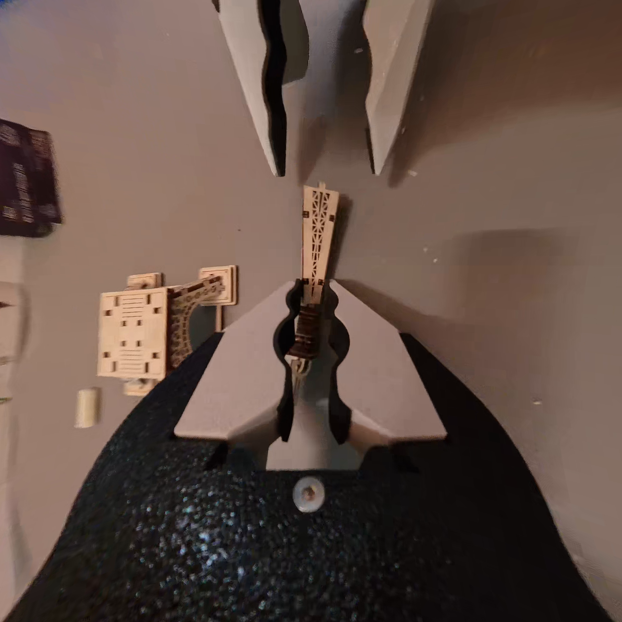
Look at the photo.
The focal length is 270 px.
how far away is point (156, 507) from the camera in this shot Roughly 0.049 meters
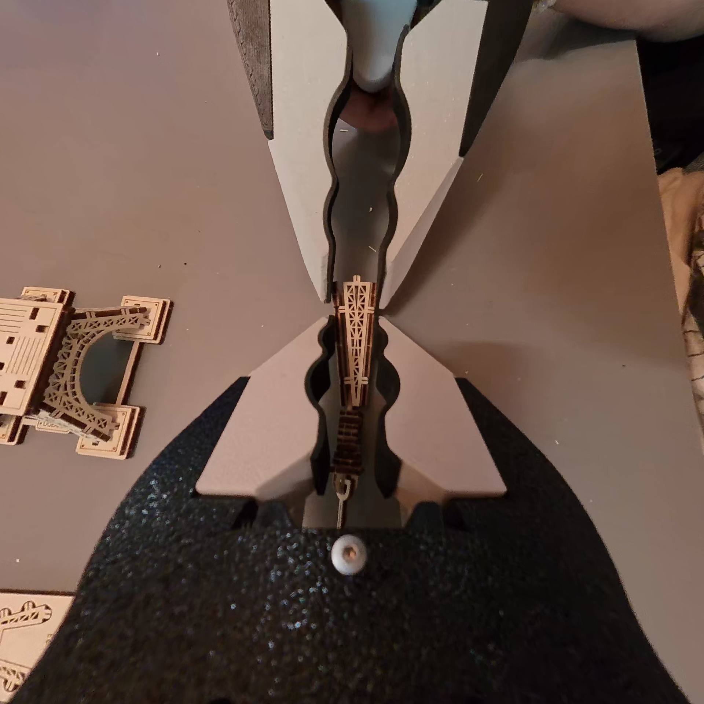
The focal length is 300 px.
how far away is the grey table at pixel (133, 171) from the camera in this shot Roughly 0.188 meters
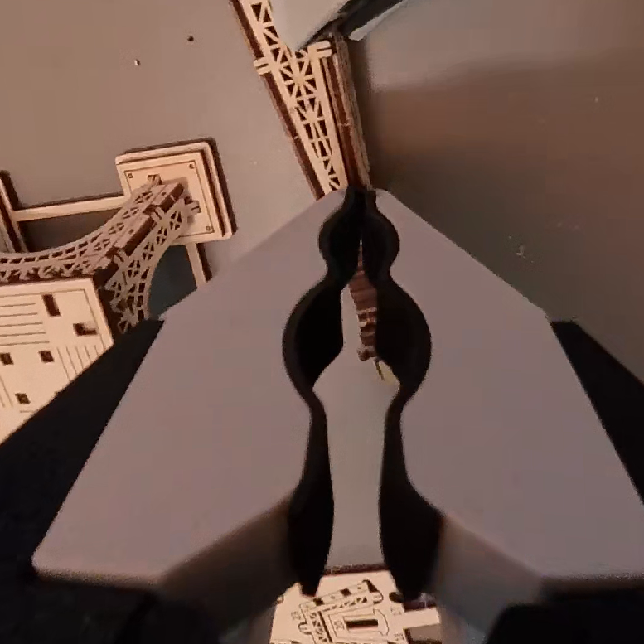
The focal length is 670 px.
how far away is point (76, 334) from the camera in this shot Roughly 0.152 meters
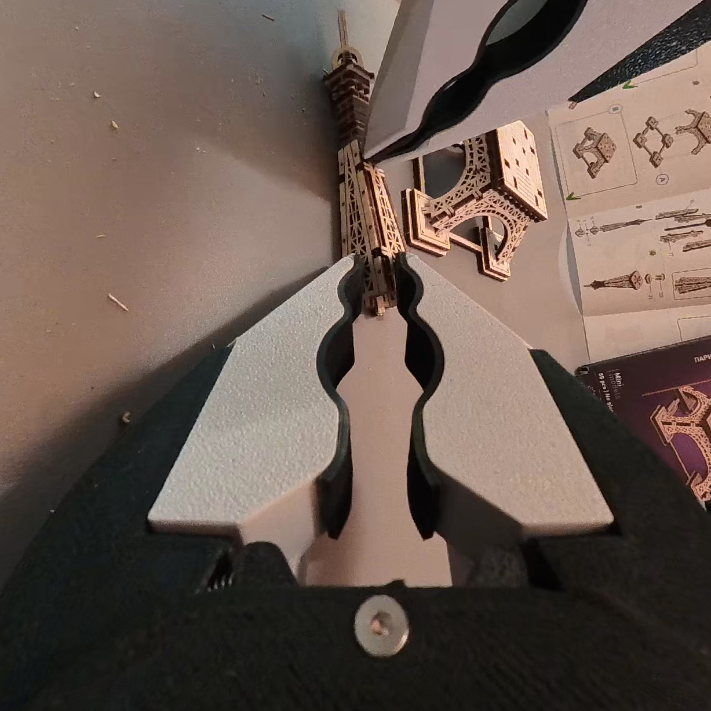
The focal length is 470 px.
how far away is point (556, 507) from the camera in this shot Roughly 0.067 meters
